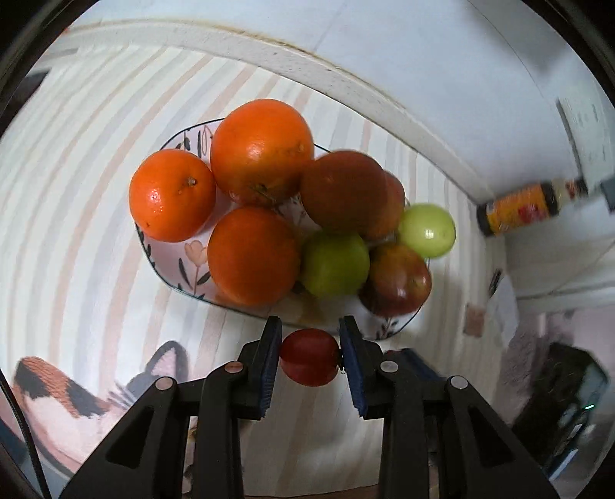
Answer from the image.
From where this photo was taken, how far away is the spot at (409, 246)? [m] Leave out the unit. 0.198
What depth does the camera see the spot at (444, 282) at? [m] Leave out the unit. 0.285
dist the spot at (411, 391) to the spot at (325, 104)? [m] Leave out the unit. 0.314
